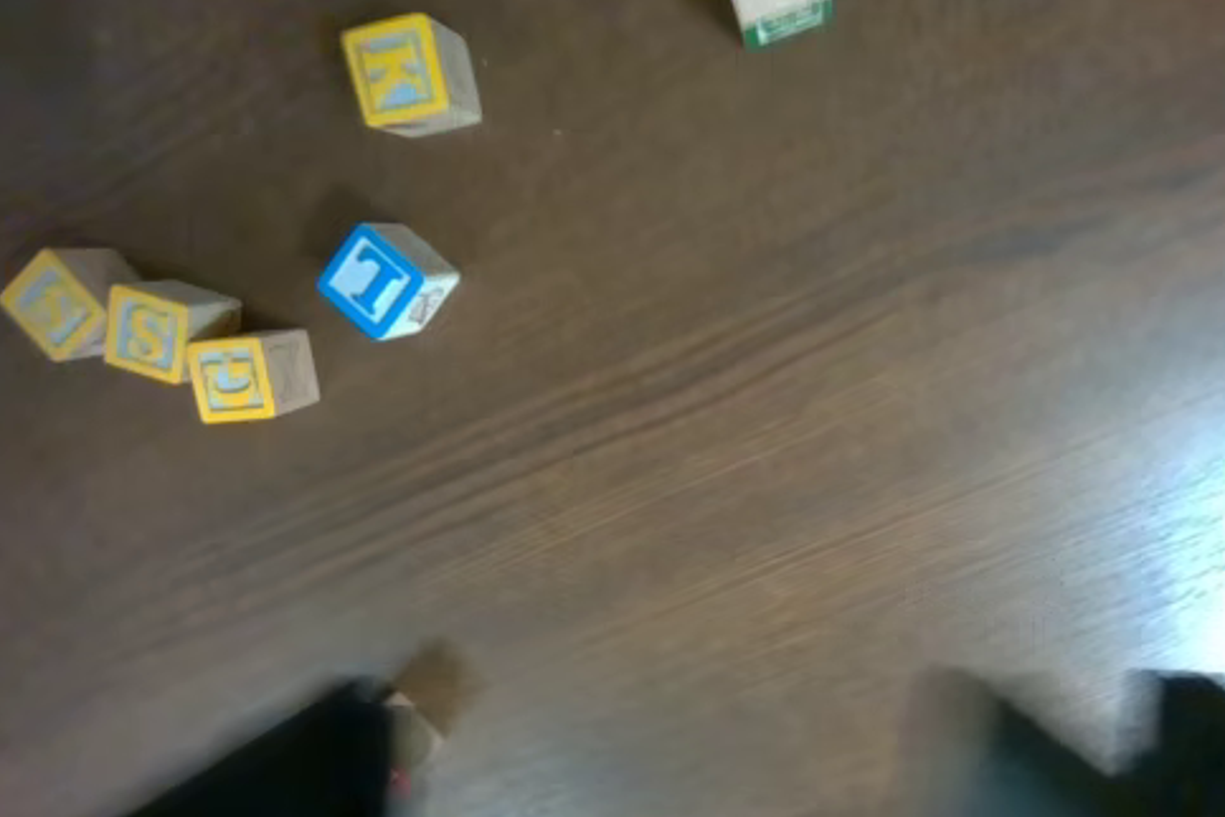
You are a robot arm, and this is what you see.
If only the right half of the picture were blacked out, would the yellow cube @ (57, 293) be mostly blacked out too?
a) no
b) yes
a

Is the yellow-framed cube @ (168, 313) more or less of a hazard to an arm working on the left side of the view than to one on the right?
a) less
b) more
b

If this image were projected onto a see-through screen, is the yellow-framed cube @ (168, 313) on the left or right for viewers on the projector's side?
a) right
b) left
b

